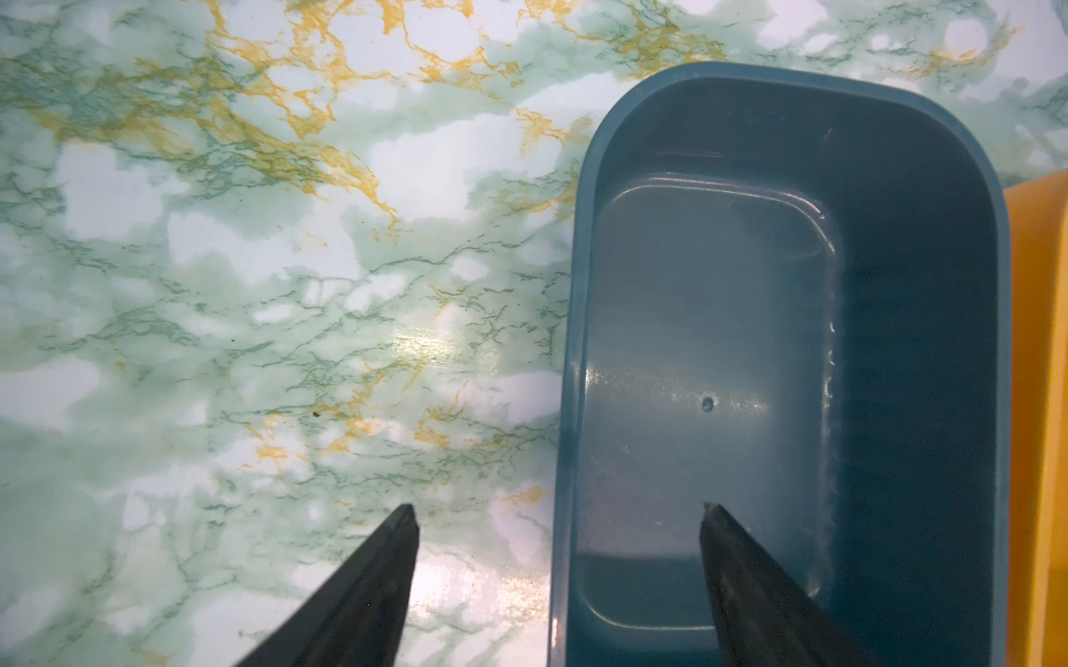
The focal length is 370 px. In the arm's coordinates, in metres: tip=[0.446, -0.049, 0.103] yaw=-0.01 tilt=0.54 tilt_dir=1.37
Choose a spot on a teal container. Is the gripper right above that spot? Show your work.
Teal container: pixel (787, 369)
Spot straight below the gripper: (528, 434)
Offset right in the picture ~ 0.135 m
Offset up in the picture ~ 0.028 m
Picture right, in the arm's axes = (cos(yaw), sin(yaw)) = (cos(-0.01), sin(-0.01)) = (1.000, -0.010)
Picture up, in the arm's axes = (-sin(yaw), cos(yaw)) = (0.010, 1.000)
Move = offset right * picture right + offset up * picture up = 0.135 * (1.000, -0.010) + 0.028 * (0.010, 1.000) = (0.135, 0.027) m
Target = tip + move = (0.446, -0.049) + (0.135, 0.027) = (0.581, -0.022) m
Length of the move = sqrt(0.135**2 + 0.027**2) = 0.138 m
Lined up (within 0.02 m)? 0.138 >= 0.02, so no
